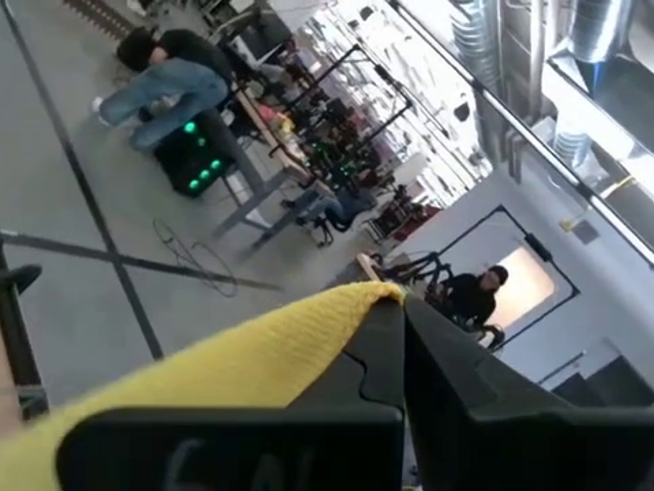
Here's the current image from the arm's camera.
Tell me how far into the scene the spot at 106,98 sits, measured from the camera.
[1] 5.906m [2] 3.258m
2
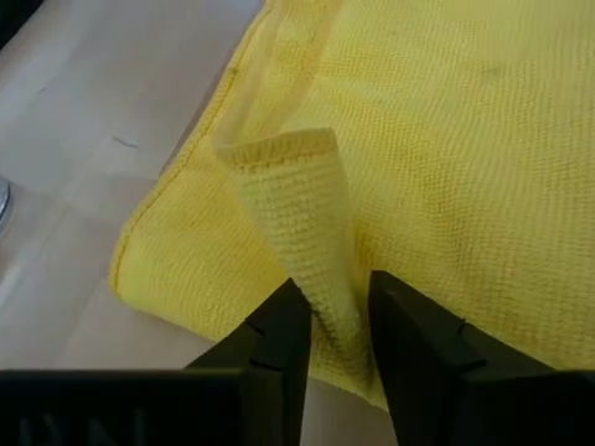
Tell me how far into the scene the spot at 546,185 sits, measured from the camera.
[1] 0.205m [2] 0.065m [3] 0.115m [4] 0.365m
3
